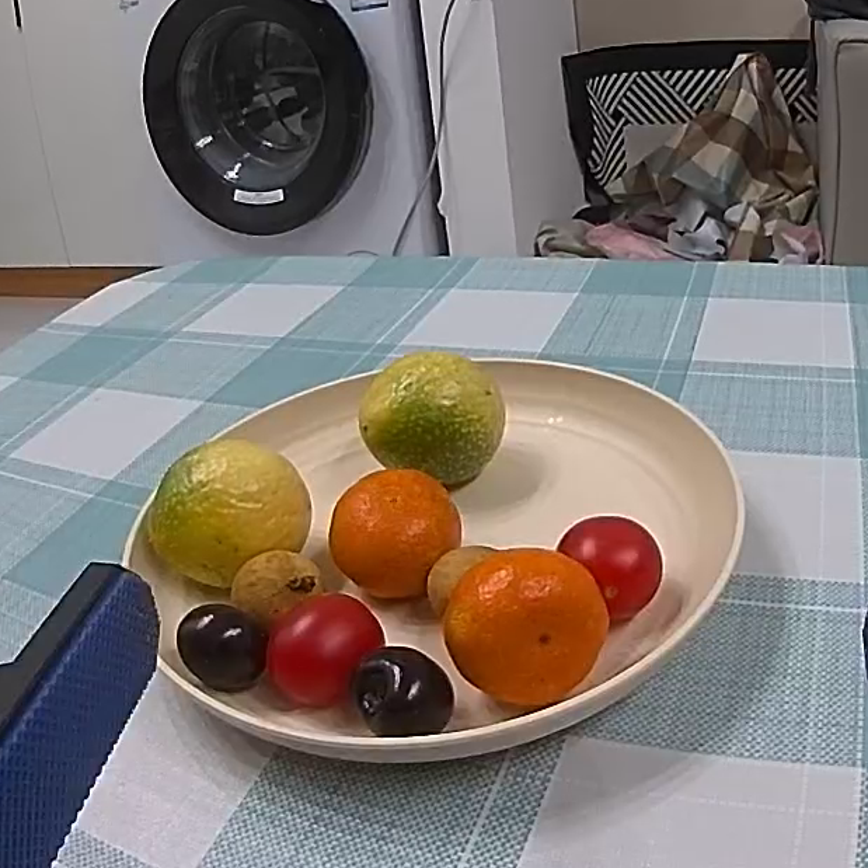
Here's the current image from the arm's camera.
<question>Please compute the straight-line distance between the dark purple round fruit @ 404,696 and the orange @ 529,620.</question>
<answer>about 3.6 centimetres</answer>
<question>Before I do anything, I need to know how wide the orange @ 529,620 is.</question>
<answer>about 4.0 centimetres</answer>
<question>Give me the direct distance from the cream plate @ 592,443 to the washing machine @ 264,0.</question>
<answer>about 123.7 centimetres</answer>
